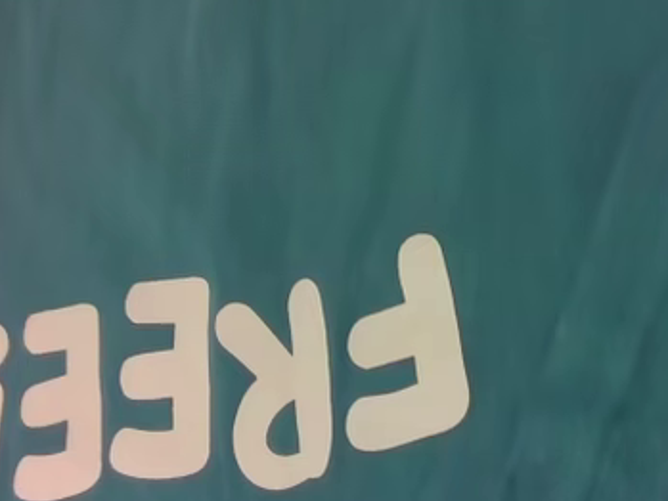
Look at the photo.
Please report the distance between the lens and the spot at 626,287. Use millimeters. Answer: 241 millimeters
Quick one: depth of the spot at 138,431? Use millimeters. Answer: 320 millimeters
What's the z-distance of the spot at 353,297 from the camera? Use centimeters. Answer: 28.5 centimeters
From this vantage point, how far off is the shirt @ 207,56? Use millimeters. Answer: 332 millimeters
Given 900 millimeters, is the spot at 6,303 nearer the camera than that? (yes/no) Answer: yes
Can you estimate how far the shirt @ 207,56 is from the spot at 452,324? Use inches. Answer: 4.5 inches
